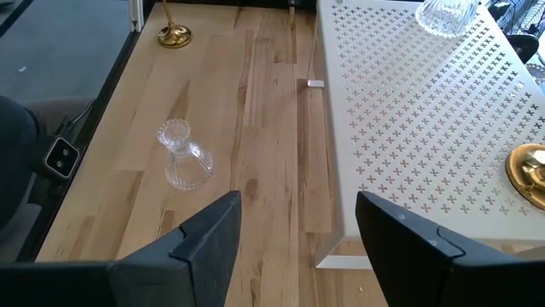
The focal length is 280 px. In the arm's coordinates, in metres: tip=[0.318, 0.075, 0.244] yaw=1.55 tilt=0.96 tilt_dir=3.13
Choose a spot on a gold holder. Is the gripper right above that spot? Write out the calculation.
Gold holder: pixel (524, 163)
Spot straight below the gripper: (286, 291)
Gap right in the image ≈ 0.203 m
Gap up in the image ≈ 0.081 m
Image right, in the arm's axes = (cos(yaw), sin(yaw)) = (cos(1.55), sin(1.55)) = (0.021, 1.000)
Image up, in the arm's axes = (-sin(yaw), cos(yaw)) = (-1.000, 0.021)
Move = gap right × image right + gap up × image up = 0.203 × (0.021, 1.000) + 0.081 × (-1.000, 0.021) = (-0.077, 0.205) m
Target = tip + move = (0.318, 0.075) + (-0.077, 0.205) = (0.241, 0.280) m
Distance to move = √((-0.077)² + 0.205²) = 0.219 m
Lined up (within 0.02 m)? 0.219 ≥ 0.02, so no
